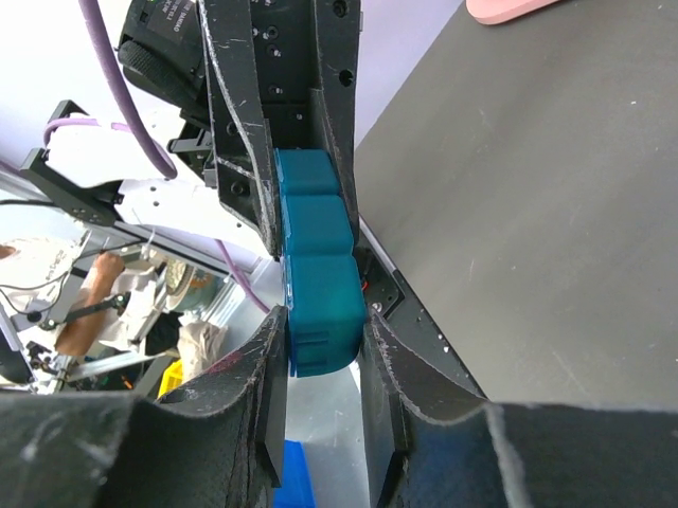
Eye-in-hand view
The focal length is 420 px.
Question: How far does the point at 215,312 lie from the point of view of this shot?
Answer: Roughly 98 centimeters.

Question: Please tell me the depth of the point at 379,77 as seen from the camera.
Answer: Approximately 74 centimeters.

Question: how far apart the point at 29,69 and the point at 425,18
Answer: Somewhere around 63 centimeters.

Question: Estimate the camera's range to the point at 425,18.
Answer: Approximately 71 centimeters.

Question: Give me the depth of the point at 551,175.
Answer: Maybe 42 centimeters.

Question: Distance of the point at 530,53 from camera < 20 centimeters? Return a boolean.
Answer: False

